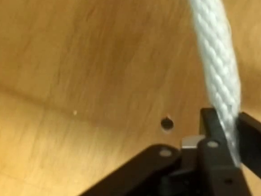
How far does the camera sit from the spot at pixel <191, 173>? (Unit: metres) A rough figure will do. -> Depth: 0.12 m.
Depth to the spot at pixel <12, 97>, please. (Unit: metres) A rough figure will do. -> The spot at pixel <12, 97> sits about 0.25 m away.
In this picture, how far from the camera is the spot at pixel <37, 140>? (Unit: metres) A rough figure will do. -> The camera is 0.25 m from the spot at pixel <37, 140>.
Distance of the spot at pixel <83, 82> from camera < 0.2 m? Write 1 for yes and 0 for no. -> 0
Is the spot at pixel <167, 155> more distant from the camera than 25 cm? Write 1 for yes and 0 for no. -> 0
